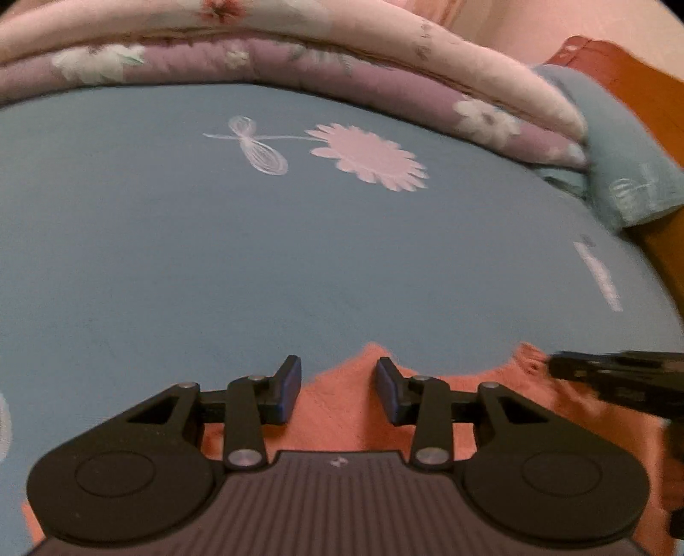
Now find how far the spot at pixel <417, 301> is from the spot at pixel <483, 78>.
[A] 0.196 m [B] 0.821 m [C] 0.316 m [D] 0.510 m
[D] 0.510 m
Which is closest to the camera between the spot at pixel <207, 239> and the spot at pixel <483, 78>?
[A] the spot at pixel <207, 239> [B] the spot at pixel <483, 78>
[A] the spot at pixel <207, 239>
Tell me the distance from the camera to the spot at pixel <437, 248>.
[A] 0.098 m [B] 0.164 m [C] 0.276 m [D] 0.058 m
[C] 0.276 m
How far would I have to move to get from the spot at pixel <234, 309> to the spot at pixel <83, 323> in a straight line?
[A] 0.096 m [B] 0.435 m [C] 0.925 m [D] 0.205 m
[A] 0.096 m
